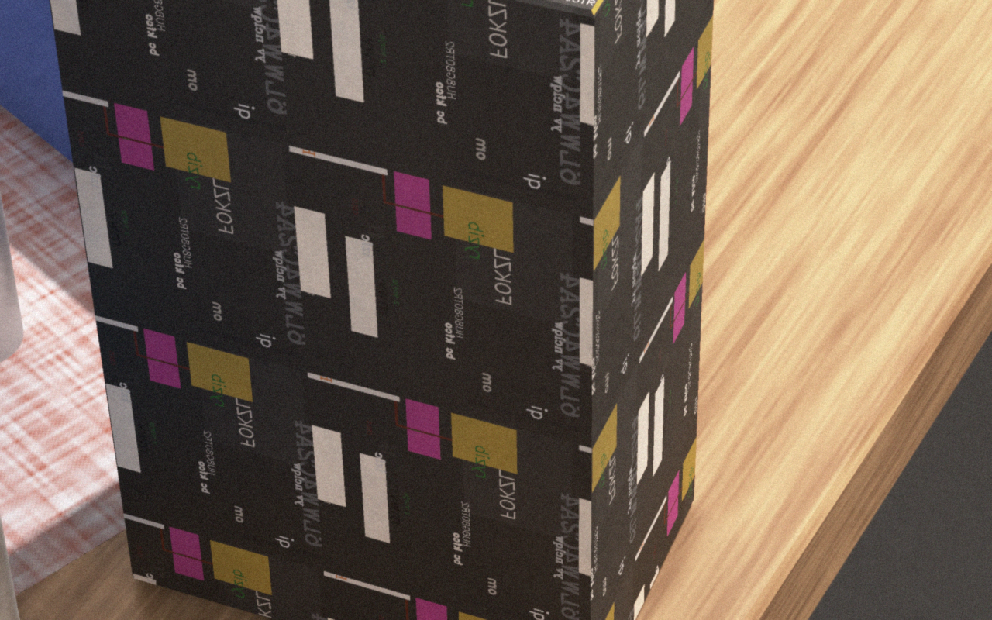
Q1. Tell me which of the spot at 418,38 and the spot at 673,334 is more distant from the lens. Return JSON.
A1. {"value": "spot at 673,334"}

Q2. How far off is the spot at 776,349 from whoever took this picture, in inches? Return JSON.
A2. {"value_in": 25.2}

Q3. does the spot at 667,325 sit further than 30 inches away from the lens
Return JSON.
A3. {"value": false}

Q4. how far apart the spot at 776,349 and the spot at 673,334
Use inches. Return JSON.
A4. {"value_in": 3.6}

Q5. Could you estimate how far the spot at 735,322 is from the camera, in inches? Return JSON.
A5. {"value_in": 25.5}

